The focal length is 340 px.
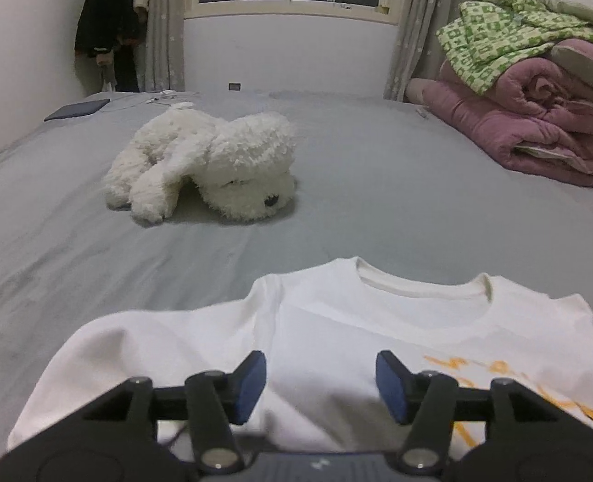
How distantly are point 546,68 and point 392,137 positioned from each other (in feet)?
1.474

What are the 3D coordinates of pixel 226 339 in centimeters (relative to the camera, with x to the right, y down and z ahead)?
(-5.2, 7.1, 24.1)

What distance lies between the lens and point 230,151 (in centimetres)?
36.1

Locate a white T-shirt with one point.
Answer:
[347, 335]

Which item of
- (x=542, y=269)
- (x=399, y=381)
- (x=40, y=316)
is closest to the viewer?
(x=399, y=381)

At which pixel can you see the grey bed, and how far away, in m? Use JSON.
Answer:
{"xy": [370, 193], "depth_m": 0.485}

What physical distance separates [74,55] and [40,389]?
2.376 meters

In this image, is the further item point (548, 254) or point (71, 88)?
point (71, 88)

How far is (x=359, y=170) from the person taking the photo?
1.840 ft

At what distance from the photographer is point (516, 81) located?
2.068 ft

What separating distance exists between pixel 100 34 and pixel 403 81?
1.909 meters

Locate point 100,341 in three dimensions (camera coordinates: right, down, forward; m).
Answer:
(-0.131, 0.062, 0.194)

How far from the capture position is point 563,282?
0.330 meters

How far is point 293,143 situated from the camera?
0.405 m

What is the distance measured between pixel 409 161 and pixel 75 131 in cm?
90.5

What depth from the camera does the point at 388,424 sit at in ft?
0.497

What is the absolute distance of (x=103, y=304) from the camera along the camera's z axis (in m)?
0.271

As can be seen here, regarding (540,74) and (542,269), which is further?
(540,74)

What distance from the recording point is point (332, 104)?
106.3 cm
